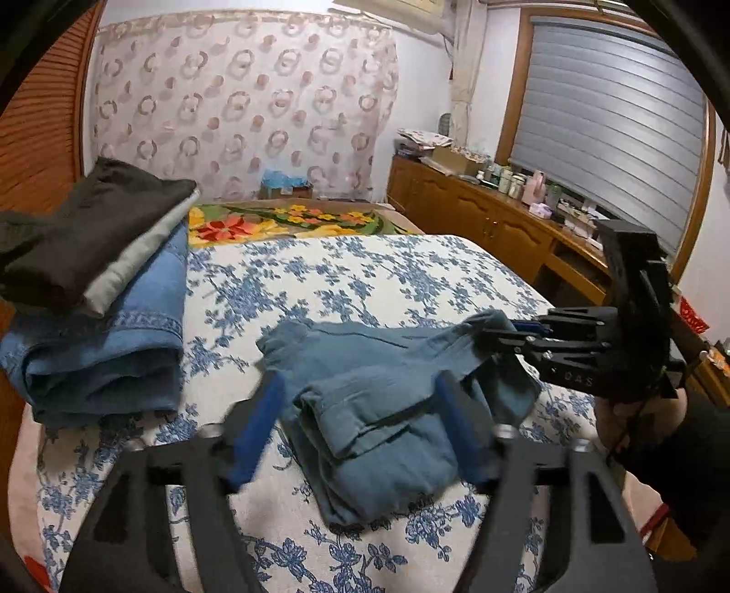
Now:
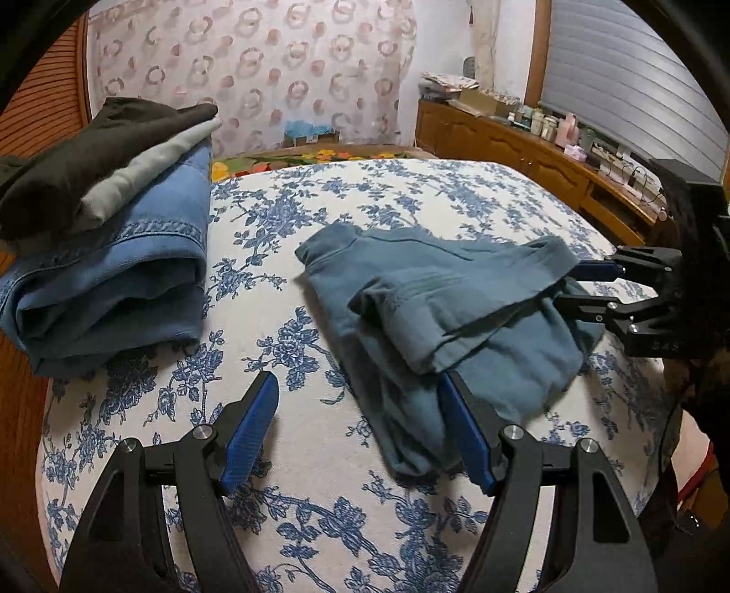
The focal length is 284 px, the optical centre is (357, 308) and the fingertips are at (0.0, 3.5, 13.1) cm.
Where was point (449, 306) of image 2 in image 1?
[369, 405]
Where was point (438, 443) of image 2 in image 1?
[361, 503]
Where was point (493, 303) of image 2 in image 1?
[412, 398]
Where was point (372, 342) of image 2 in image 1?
[309, 431]
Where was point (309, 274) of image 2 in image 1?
[266, 365]
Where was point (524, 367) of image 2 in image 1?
[438, 448]
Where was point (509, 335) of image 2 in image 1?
[429, 421]
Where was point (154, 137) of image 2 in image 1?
[140, 224]
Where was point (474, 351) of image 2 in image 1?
[395, 436]
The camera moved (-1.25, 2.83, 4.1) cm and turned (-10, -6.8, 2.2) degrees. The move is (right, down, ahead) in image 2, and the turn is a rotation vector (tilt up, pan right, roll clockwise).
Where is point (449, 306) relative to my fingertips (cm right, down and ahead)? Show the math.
Match in image 1: (369, 405)
Lens distortion: too large to triangulate
Estimated depth ≈ 11.5 cm
Right of the camera ≈ 3.9 cm
Down from the camera ≈ -0.1 cm
Offset = (right, down, depth) - fingertips = (3.9, -0.1, 11.5) - (0.0, 3.5, 13.1) = (3.9, -3.6, -1.6) cm
Between the fingers? no
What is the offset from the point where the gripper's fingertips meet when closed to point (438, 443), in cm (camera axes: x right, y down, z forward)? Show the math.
Match in image 1: (361, 503)
Lens distortion: too large to triangulate
Estimated depth ≈ 10.0 cm
Right of the camera ≈ 3.2 cm
Down from the camera ≈ 5.3 cm
Offset = (right, down, depth) - fingertips = (3.2, 5.3, 10.0) - (0.0, 3.5, 13.1) = (3.2, 1.8, -3.1) cm
Between the fingers? maybe
